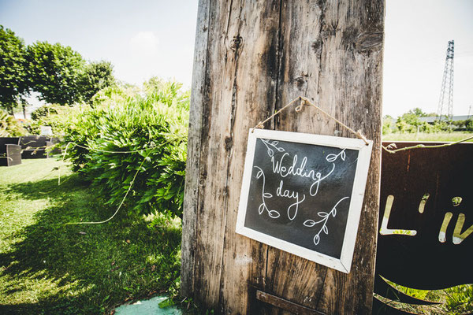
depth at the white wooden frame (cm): 53.7
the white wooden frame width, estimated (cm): 37.6
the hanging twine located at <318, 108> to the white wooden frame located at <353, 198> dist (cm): 25.5
